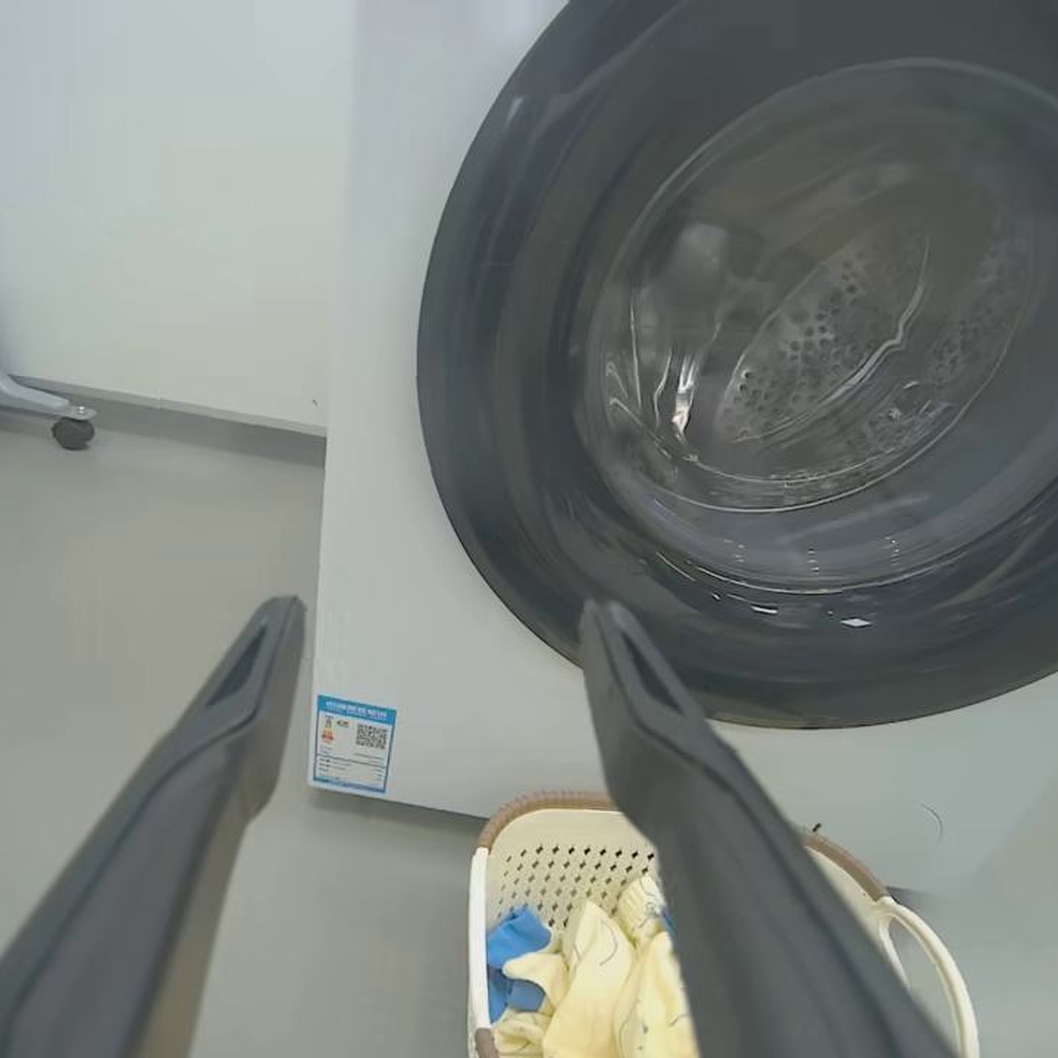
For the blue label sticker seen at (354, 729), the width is 6.4 cm.
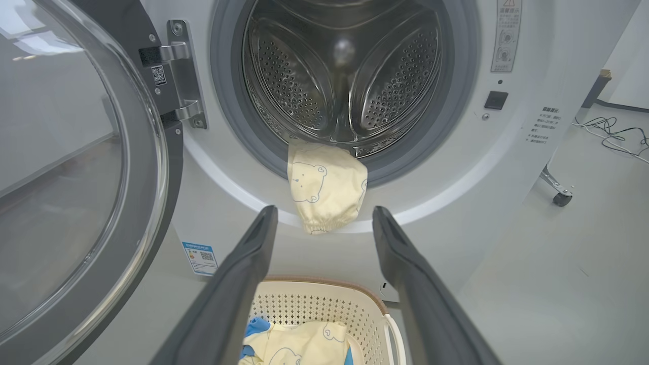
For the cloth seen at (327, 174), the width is 11.5 cm.
